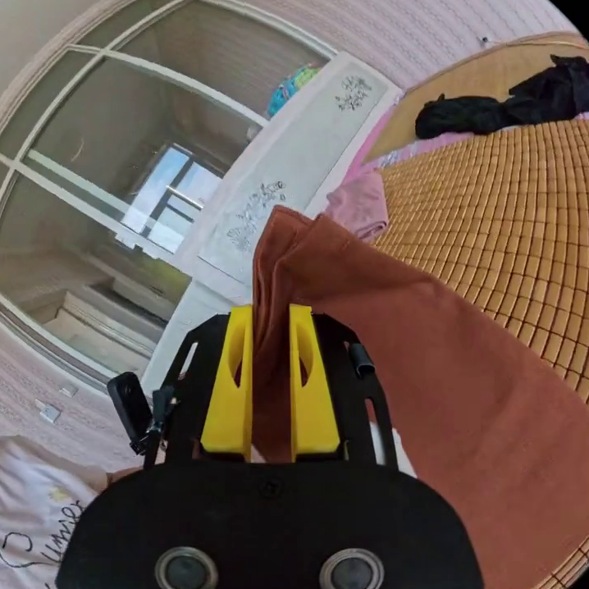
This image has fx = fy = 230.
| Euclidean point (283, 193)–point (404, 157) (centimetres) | 51.9 |
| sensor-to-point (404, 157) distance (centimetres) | 68.5 |
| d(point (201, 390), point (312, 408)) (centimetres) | 3.8 |
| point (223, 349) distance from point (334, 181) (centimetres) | 110.7 |
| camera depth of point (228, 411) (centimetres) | 6.3 |
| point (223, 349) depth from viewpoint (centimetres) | 8.5 |
